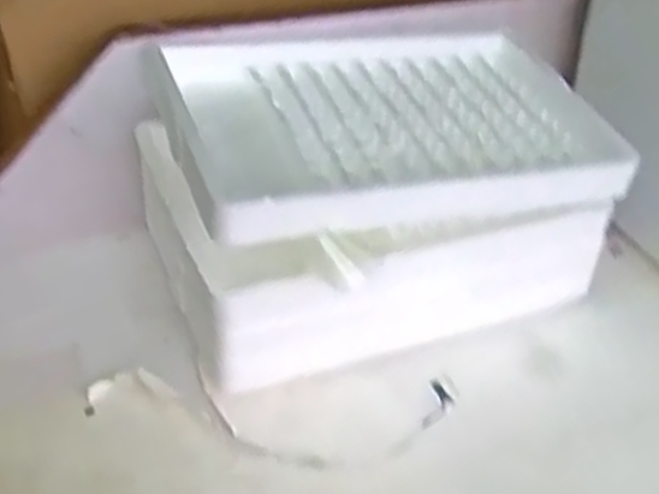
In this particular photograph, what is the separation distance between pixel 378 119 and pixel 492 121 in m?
0.069

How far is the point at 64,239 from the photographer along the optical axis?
1.810ft

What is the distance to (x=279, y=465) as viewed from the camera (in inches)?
17.54

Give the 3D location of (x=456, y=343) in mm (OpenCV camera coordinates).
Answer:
(72, 54, 511)

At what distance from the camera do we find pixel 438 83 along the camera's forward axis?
0.552 meters

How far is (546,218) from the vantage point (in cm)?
49.0

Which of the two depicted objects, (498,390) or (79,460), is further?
(498,390)

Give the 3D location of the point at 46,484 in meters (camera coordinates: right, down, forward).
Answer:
(-0.132, 0.111, 0.430)

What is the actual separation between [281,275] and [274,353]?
51mm

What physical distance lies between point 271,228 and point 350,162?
0.071 m

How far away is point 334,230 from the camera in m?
0.439

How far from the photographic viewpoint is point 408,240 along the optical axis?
46.4 cm

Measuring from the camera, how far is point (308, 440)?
458 mm

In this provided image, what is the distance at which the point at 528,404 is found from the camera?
48.5cm

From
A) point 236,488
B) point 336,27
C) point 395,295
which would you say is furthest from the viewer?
point 336,27

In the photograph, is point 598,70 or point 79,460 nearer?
point 79,460

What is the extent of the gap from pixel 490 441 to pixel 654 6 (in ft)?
0.911

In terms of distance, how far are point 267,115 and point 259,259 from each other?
9.9 cm

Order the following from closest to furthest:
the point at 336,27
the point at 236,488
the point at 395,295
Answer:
1. the point at 236,488
2. the point at 395,295
3. the point at 336,27

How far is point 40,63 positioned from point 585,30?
14.15 inches

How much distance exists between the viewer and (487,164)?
48.7 cm

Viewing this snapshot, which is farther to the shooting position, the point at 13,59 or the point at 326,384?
the point at 13,59

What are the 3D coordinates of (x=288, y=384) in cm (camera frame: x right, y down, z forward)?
(-2.2, 7.2, 48.2)
